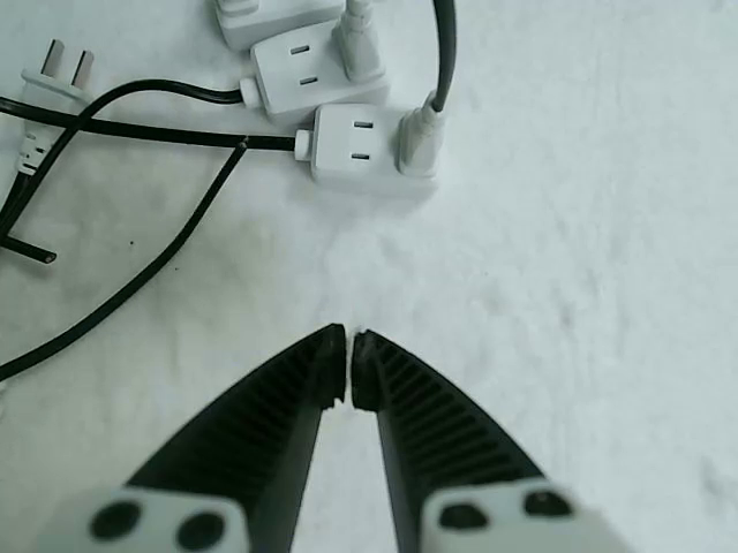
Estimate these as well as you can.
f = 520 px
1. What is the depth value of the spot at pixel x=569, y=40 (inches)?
8.3 inches
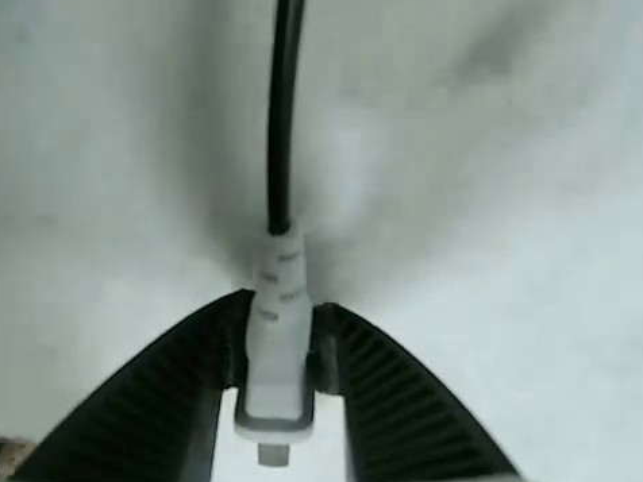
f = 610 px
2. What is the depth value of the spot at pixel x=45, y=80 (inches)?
4.2 inches
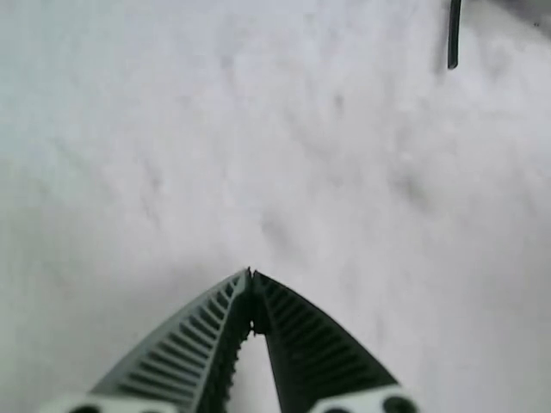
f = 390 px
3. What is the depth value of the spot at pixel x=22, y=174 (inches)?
6.1 inches
